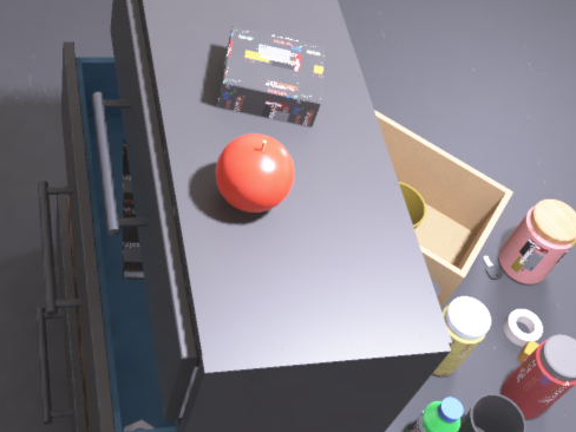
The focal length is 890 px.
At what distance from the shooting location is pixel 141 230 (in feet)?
2.683

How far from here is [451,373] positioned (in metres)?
1.313

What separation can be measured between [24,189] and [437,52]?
2.760 feet

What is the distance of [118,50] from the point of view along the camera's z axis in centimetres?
92.0

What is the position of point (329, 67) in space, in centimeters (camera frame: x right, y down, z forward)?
(3.9, -13.8, 83.2)

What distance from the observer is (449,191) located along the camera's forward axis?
1457 mm

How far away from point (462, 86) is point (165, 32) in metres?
0.993

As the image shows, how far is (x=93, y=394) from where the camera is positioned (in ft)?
2.592

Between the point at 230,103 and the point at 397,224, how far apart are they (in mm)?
176

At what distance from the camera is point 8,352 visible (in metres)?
1.185

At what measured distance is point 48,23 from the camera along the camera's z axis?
5.096 ft

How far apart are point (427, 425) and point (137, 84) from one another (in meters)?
0.629

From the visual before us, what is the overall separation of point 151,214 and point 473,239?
844 mm

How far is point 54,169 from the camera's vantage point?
1376 millimetres

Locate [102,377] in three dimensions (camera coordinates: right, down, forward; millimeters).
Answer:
(-161, 139, 765)

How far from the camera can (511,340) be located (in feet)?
4.528

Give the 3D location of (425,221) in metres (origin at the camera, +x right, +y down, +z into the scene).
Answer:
(0.228, 0.009, 1.479)
